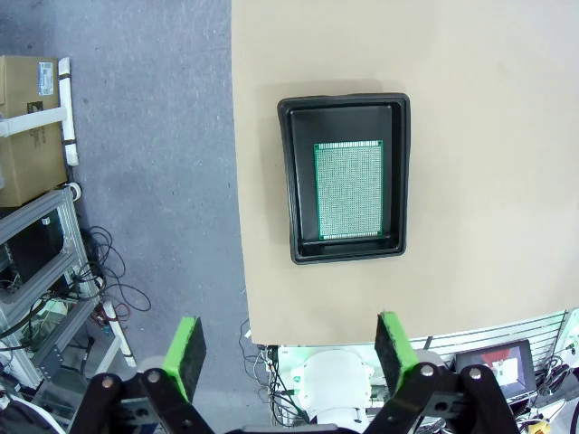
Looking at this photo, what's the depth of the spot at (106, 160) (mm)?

1248 millimetres

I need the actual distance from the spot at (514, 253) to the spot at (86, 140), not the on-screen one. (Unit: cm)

152.8 centimetres

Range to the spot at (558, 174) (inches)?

14.4 inches

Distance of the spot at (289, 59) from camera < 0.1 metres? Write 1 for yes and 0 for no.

0

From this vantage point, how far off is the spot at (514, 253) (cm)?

41.5 centimetres

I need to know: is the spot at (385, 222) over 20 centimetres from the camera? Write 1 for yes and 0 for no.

1

